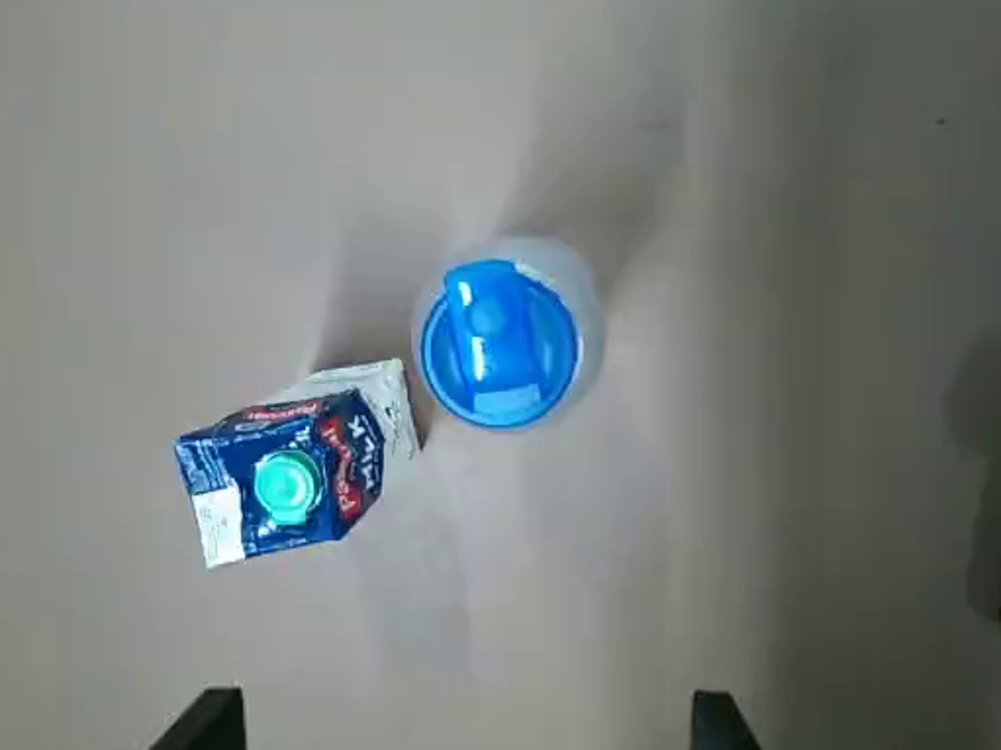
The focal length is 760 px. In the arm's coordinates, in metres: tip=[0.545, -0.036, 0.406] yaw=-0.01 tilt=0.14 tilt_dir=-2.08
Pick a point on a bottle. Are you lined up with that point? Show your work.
Bottle: at (512, 320)
Where the gripper would land: (547, 388)
Offset right in the image ≈ -0.005 m
Offset up in the image ≈ 0.067 m
Image right, in the arm's axes = (cos(yaw), sin(yaw)) = (cos(-0.01), sin(-0.01)) = (1.000, -0.010)
Image up, in the arm's axes = (-sin(yaw), cos(yaw)) = (0.010, 1.000)
Move = offset right × image right + offset up × image up = -0.005 × (1.000, -0.010) + 0.067 × (0.010, 1.000) = (-0.004, 0.067) m
New position = tip + move = (0.545, -0.036) + (-0.004, 0.067) = (0.541, 0.031) m
Length of the move = √((-0.004)² + 0.067²) = 0.067 m
Lined up (within 0.02 m)? 0.067 ≥ 0.02, so no
